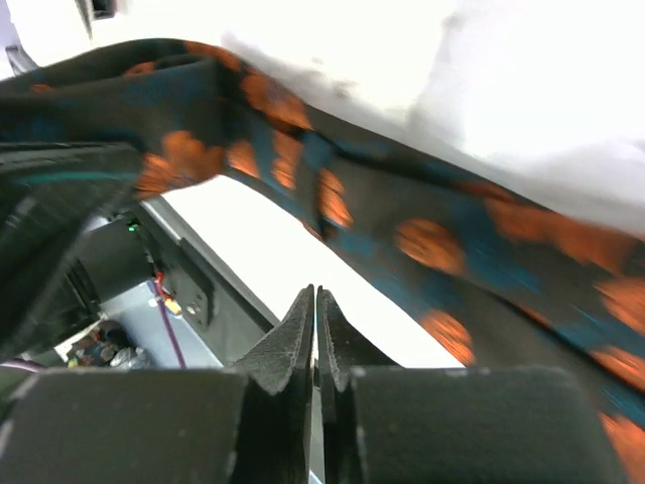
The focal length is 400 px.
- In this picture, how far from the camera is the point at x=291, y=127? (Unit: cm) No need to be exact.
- roughly 16 centimeters
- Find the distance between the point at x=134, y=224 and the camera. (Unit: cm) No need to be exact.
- roughly 35 centimeters
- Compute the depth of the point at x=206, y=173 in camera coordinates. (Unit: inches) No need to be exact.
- roughly 7 inches
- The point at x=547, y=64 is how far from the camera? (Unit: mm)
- roughly 96 millimeters
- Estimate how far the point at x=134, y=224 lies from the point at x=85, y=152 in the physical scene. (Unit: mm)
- roughly 245 millimeters
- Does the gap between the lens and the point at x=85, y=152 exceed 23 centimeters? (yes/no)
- no
